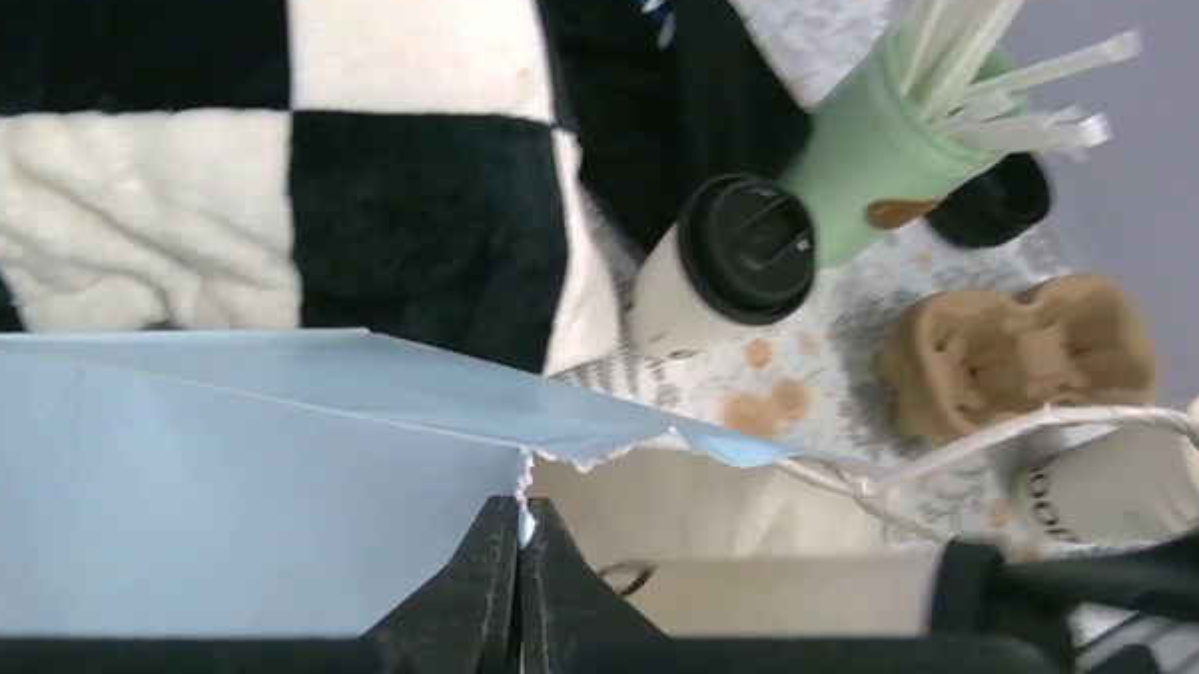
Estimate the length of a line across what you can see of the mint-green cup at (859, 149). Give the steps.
Physical size: about 9.8 cm
Opposite edges: (821, 103), (915, 216)
Size in the image = sqrt((915 - 821)^2 + (216 - 103)^2) = 147 px
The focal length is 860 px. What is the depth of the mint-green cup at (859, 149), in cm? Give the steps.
Depth = focal length * physical size / size in the image = 860 * 9.8 / 147 = 57.3 cm
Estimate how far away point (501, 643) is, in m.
0.083
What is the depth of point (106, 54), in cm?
33.5
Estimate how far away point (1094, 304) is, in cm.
63.2
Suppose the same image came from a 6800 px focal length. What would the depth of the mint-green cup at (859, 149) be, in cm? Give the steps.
Depth = focal length * physical size / size in the image = 6800 * 9.8 / 147 = 453.3 cm
